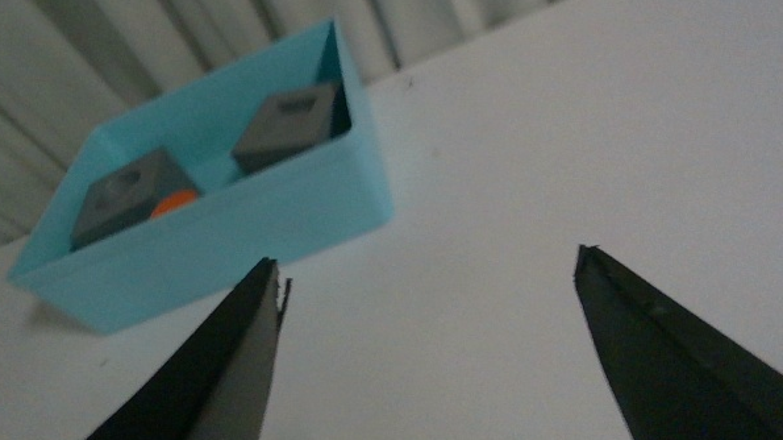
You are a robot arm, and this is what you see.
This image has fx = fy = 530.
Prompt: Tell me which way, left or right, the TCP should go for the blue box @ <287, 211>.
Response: left

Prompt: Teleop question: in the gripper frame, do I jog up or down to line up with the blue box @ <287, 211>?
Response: down

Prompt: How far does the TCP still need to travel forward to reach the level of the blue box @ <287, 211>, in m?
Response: 0.236

